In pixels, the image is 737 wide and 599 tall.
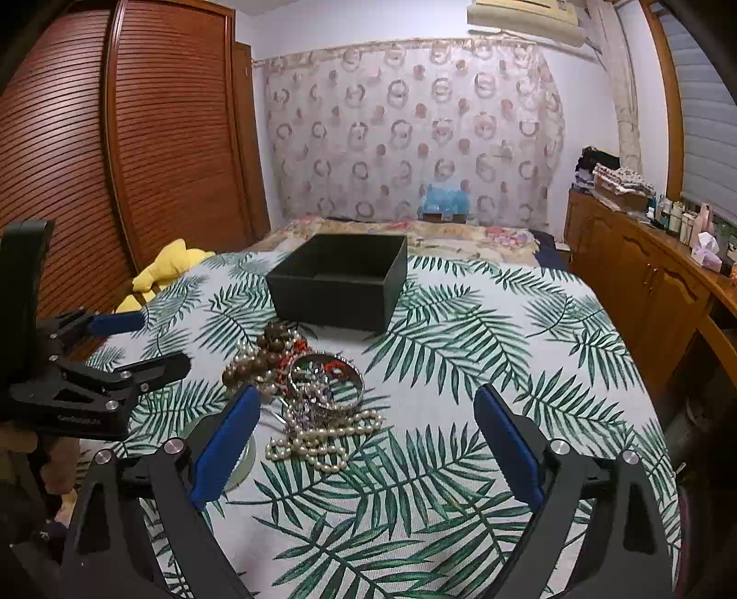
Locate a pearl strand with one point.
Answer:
(322, 437)

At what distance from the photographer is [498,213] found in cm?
187.5

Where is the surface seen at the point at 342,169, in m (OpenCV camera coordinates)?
(-0.196, -1.109, 2.024)

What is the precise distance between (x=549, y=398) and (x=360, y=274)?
277mm

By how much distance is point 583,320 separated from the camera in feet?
0.86

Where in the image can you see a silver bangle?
[327, 379]

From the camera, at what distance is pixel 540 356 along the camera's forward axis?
231 mm

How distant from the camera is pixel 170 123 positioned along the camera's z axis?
74.0 cm

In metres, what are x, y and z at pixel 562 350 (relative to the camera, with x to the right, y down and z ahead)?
(0.194, 0.040, 0.233)

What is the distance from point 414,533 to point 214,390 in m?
0.21

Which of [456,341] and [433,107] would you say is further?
[433,107]

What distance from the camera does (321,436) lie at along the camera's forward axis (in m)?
0.18

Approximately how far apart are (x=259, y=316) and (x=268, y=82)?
96.79 inches

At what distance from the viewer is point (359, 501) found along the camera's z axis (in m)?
0.15

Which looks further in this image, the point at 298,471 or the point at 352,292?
the point at 352,292

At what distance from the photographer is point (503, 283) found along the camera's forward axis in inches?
13.55

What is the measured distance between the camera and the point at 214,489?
6.3 centimetres

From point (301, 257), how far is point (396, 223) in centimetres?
121.1

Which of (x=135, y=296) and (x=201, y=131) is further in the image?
(x=201, y=131)
